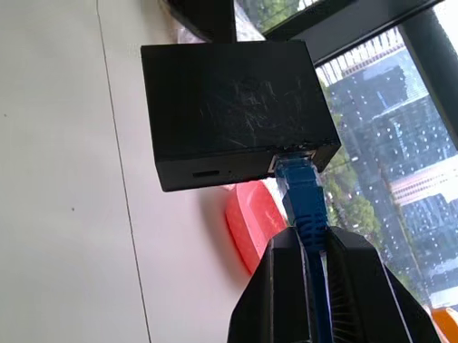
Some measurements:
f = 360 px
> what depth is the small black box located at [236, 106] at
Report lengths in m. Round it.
around 0.11 m
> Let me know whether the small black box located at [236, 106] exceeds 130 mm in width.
no
